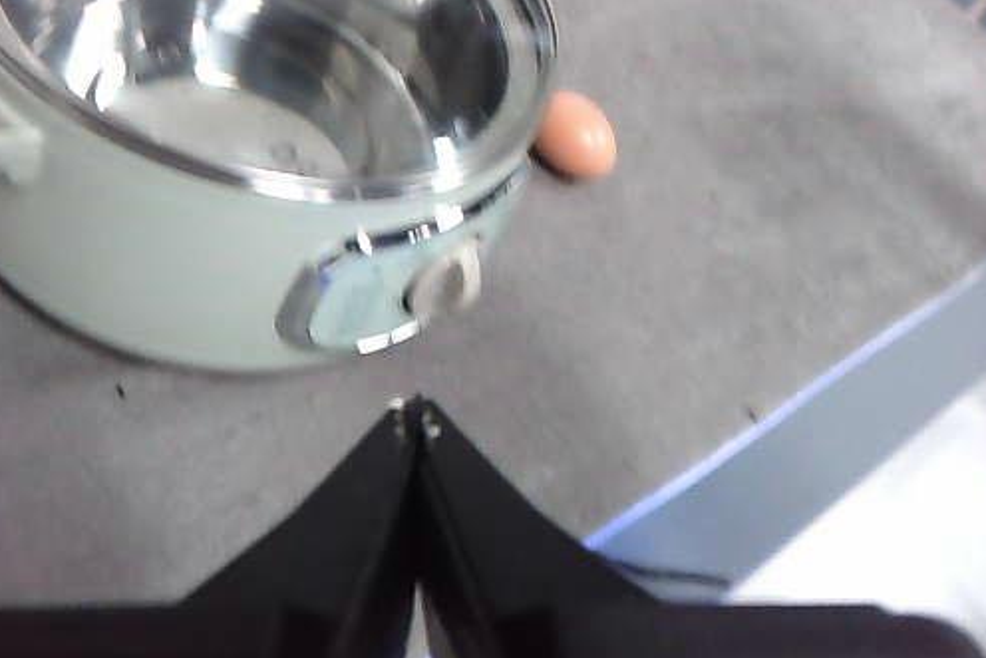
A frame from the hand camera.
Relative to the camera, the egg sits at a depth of 21 in.
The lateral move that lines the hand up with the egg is 4 in to the right.
